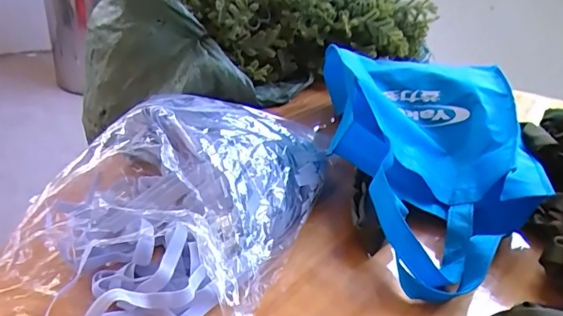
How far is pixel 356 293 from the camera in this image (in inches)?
16.53

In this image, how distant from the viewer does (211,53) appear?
2.370 ft

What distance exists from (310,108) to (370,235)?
0.321 meters

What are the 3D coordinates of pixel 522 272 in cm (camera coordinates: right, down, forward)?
(25.1, 12.0, 46.7)

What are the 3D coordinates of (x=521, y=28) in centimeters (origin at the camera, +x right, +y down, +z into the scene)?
(110.6, -59.8, 207.3)

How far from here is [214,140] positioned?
0.446m

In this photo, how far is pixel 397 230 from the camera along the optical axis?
439 millimetres

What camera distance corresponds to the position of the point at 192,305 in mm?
363

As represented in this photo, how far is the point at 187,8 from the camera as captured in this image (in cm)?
72.7

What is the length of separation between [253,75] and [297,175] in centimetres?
30.2

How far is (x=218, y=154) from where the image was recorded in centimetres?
42.3

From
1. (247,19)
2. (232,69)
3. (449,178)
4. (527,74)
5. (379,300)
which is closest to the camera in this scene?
(379,300)

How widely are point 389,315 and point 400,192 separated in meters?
0.154

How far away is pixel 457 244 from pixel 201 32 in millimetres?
513

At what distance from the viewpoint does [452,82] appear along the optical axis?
2.089 ft

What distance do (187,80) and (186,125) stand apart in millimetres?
228

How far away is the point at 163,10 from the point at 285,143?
0.364 m

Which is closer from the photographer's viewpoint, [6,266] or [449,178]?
[6,266]

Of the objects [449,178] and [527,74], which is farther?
[527,74]

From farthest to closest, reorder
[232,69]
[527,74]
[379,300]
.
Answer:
[527,74] > [232,69] > [379,300]

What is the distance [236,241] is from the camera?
34.4 centimetres

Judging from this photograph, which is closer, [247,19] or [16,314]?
[16,314]

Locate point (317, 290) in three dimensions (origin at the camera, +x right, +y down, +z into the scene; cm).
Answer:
(3.4, 12.3, 41.7)
